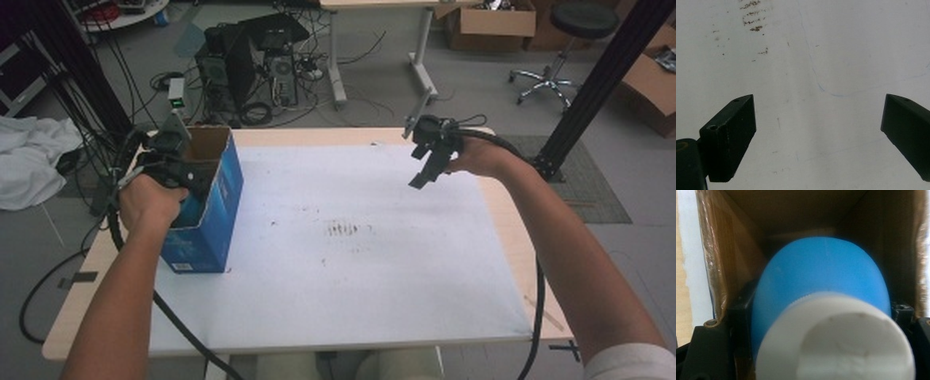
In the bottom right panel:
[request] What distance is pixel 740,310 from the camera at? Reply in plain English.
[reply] From the viewpoint of this photo, pixel 740,310 is 7.2 centimetres away.
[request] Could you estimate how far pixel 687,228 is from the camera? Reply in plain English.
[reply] Along the camera's viewing axis, pixel 687,228 is 23.8 centimetres out.
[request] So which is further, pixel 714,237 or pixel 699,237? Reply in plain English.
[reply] Of pixel 714,237 and pixel 699,237, the more distant from the viewpoint is pixel 699,237.
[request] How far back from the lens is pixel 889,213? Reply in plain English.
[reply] Pixel 889,213 lies at roughly 9.8 centimetres from the camera.
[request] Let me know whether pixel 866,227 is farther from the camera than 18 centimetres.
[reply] no
